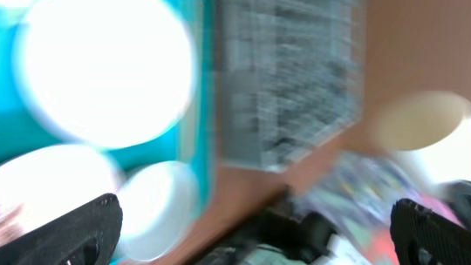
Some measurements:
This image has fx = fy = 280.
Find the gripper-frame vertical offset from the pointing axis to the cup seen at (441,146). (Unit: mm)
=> It's 100 millimetres down in the gripper's frame.
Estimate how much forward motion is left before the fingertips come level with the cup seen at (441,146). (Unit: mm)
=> Roughly 187 millimetres.
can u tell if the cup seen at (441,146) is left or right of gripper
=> Right, judging by the image.
